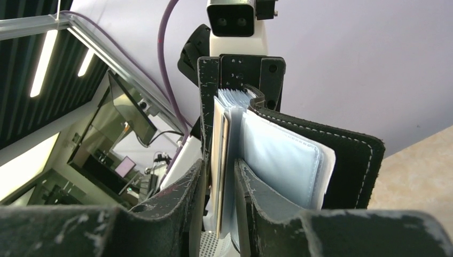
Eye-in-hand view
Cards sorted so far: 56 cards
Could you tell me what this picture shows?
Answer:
A tilted indoor view shows black gripper fingers at a dark, stitched, wallet-like item with pale card-like inserts, with robot equipment, a monitor and ceiling lights behind.
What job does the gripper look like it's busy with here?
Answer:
Handling a wallet-like item
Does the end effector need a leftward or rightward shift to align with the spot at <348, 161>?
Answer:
To line up with the spot at <348, 161>, the gripper must shift right.
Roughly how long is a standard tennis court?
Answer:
A standard tennis court is about 23.8 metres (78 feet) long.
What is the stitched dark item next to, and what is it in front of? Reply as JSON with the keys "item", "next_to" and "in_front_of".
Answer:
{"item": "stitched dark item", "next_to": "black gripper fingers", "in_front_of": "pale wall"}
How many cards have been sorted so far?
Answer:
56 cards
